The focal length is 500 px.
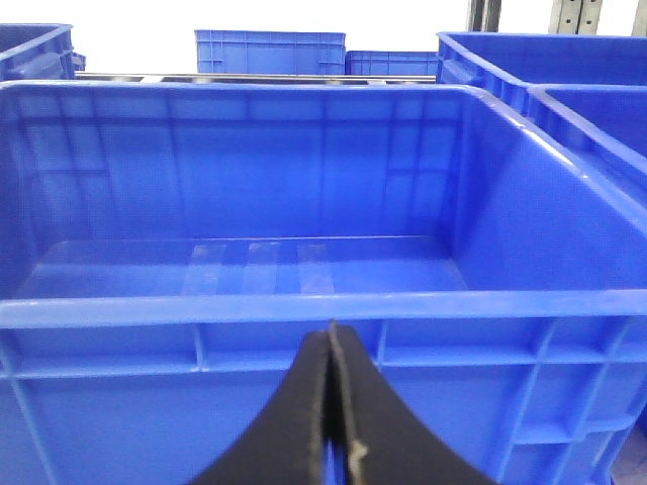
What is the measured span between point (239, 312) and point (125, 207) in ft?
1.17

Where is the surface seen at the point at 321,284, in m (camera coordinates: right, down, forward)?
(0.001, 0.050, 0.465)

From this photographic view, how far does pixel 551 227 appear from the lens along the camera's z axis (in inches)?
12.78

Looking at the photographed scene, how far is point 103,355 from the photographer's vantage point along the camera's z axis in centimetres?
18.9

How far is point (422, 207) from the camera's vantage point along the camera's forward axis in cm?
51.9

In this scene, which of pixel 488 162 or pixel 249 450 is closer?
pixel 249 450

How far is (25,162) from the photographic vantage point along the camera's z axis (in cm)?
45.3

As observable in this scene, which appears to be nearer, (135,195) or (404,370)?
(404,370)

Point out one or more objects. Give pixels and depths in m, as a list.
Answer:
- box (304, 306): 0.186 m

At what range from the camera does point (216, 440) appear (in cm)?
21.9

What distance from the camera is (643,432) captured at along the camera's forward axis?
321mm

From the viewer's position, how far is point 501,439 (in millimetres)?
228

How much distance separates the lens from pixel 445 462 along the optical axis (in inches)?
2.57

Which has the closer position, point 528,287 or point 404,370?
point 404,370

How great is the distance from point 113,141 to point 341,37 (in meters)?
1.17

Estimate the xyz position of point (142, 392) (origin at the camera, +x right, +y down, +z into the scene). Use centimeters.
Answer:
(-7.1, 6.5, 20.0)

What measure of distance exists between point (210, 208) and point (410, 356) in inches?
13.58

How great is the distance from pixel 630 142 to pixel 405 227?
0.24 metres
